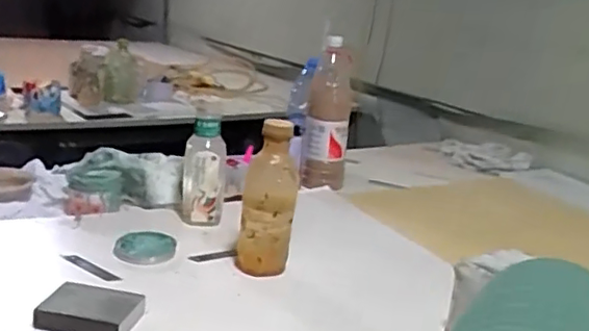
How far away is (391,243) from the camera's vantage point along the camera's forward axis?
946mm

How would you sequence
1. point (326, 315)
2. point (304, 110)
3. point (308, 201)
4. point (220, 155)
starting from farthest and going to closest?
1. point (304, 110)
2. point (308, 201)
3. point (220, 155)
4. point (326, 315)

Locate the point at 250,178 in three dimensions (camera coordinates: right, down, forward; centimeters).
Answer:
(-5.8, 1.7, 82.3)

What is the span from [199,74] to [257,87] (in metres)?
0.247

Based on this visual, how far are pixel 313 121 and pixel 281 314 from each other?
0.553m

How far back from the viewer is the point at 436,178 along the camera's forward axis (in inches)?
58.06

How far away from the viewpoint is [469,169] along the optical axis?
4.867 feet

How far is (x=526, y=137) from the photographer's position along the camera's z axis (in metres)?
1.619

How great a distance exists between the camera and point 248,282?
0.824m

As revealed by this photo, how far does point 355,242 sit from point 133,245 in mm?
320

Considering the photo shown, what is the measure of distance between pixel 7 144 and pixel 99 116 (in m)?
0.246

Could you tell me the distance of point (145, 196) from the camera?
1049 millimetres

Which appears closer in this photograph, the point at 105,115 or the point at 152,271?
the point at 152,271

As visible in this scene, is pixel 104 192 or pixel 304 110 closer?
pixel 104 192

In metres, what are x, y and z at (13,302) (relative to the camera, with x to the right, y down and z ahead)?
(-0.391, 0.190, 0.866)

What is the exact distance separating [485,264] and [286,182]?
0.265 metres

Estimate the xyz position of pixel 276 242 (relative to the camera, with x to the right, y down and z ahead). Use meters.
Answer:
(-0.024, 0.101, 0.821)

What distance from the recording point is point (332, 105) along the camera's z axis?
1240mm

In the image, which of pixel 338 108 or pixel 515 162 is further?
pixel 515 162

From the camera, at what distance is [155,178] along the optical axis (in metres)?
1.031

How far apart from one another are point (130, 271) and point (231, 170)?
38.8 centimetres

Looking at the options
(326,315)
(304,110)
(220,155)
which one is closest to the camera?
(326,315)

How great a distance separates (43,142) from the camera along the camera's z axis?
1.582m
